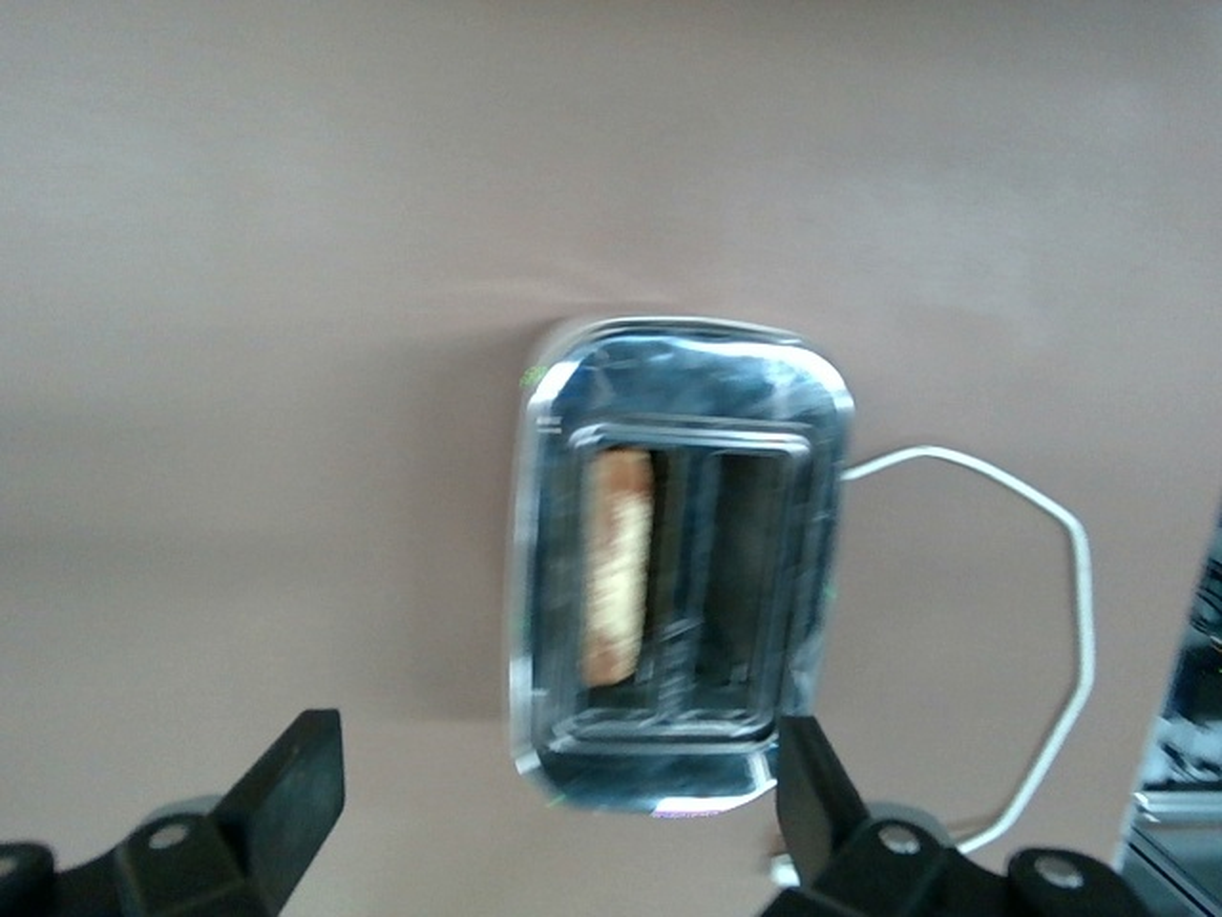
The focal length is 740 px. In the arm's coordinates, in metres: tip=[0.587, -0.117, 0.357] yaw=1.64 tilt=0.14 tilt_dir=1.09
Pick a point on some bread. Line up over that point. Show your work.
Bread: pixel (615, 566)
Where the gripper would land: (542, 521)
Error right in the image ≈ 0.033 m
Error up in the image ≈ -0.025 m
Image right, in the arm's axes = (cos(yaw), sin(yaw)) = (cos(1.64), sin(1.64)) = (-0.069, 0.998)
Image up, in the arm's axes = (-sin(yaw), cos(yaw)) = (-0.998, -0.069)
Move = error right · image right + error up · image up = 0.033 · (-0.069, 0.998) + (-0.025) · (-0.998, -0.069) = (0.023, 0.035) m
New position = tip + move = (0.587, -0.117) + (0.023, 0.035) = (0.610, -0.082) m
Length of the move = √(0.023² + 0.035²) = 0.042 m
Already lined up (within 0.02 m)? 0.042 ≥ 0.02, so no
